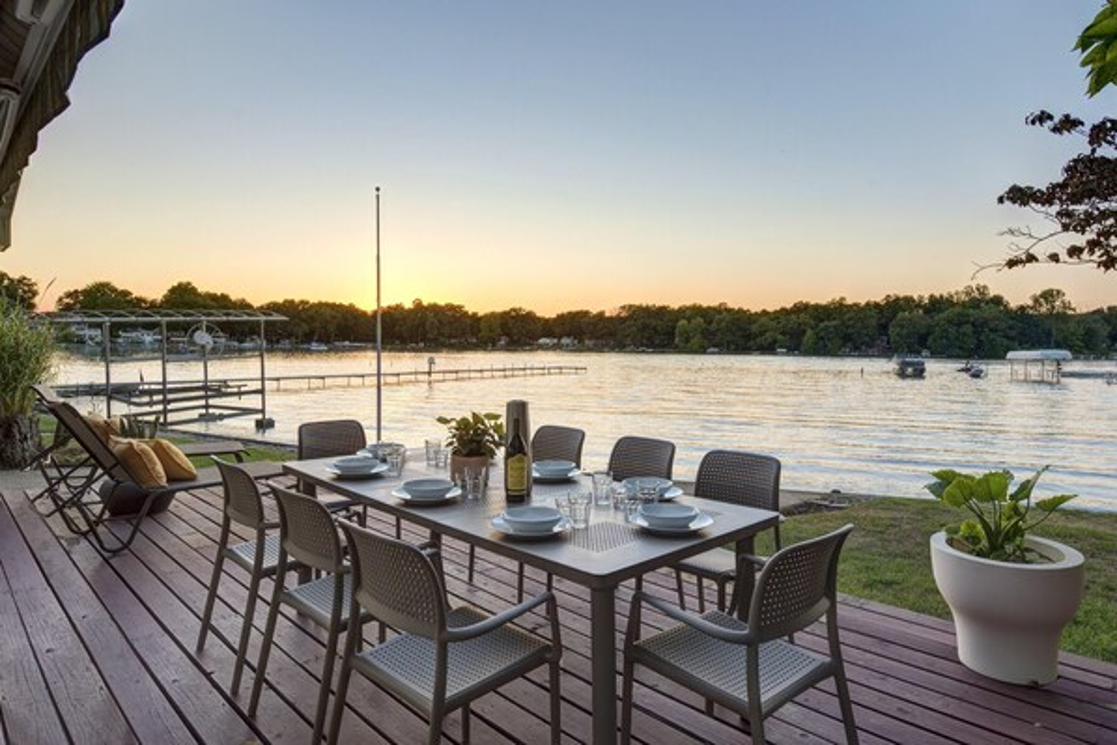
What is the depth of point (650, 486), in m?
2.453
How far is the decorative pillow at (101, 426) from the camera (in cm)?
485.5
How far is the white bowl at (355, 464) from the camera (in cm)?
281.2
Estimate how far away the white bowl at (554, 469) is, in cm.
282.6
